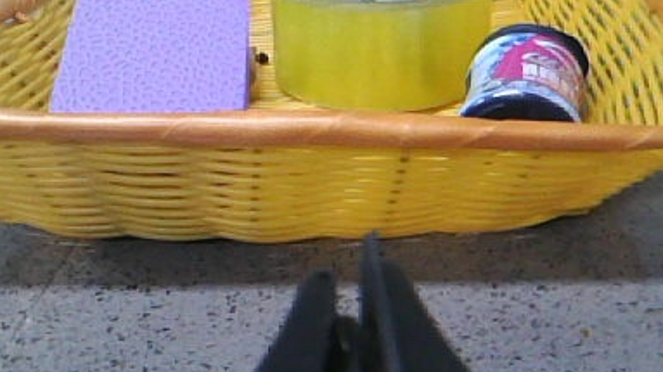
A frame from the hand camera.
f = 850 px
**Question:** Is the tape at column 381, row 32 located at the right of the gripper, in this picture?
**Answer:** yes

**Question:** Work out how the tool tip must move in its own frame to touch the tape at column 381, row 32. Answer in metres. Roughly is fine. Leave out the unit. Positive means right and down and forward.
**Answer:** 0.01, 0.03, 0.27

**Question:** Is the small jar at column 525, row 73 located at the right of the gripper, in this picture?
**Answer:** yes

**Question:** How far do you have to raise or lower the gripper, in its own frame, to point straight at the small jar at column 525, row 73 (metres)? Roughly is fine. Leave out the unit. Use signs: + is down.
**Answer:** 0.03

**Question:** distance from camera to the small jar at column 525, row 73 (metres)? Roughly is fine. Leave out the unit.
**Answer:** 0.31

